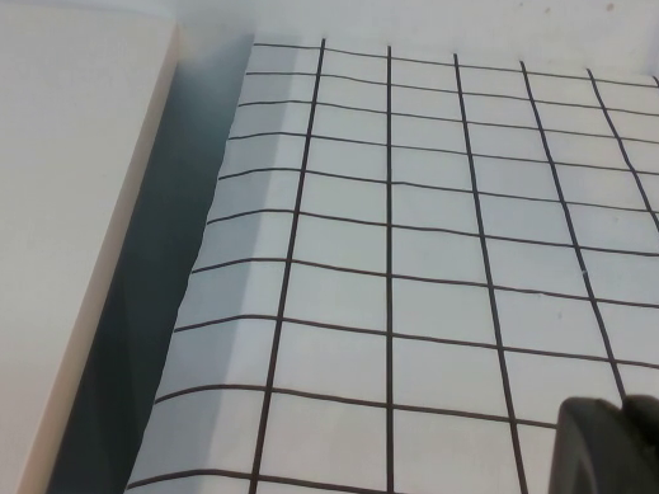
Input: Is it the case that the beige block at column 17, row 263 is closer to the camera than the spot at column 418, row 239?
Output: Yes
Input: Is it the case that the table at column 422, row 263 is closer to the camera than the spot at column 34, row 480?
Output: No
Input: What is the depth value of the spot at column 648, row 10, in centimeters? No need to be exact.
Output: 60 cm
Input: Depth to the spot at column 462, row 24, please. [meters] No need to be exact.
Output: 0.61 m
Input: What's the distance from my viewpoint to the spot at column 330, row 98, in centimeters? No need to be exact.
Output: 56 cm
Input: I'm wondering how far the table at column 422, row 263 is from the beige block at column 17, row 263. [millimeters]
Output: 211 mm
